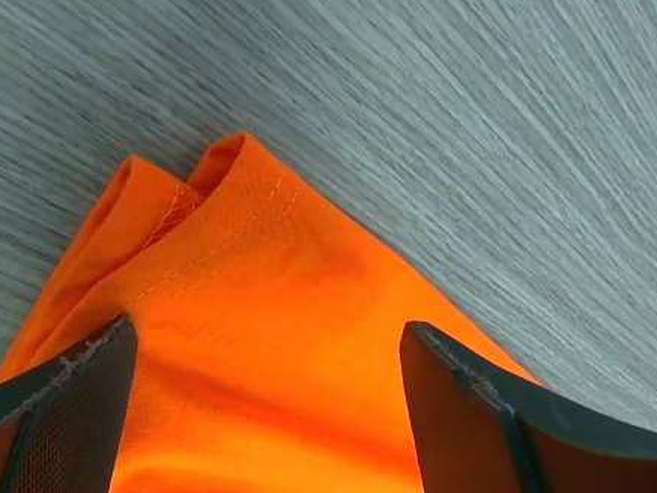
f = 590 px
**Question:** At what distance from the camera does the point at (257,101) appear?
**Answer:** I'd say 14.3 cm.

**Question:** At what distance from the camera does the point at (90,45) appear?
**Answer:** I'd say 12.1 cm.

**Question:** At what distance from the camera does the point at (130,57) appear?
**Answer:** I'd say 12.6 cm.

